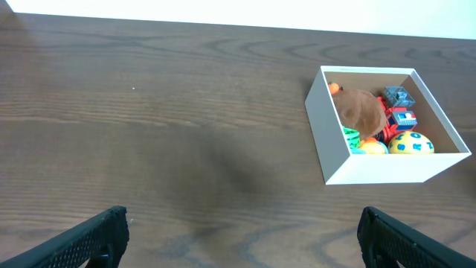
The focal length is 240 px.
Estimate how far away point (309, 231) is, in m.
0.369
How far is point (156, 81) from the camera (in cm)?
52.0
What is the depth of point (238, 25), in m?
0.658
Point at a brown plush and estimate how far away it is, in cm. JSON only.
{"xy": [361, 112], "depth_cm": 40.7}
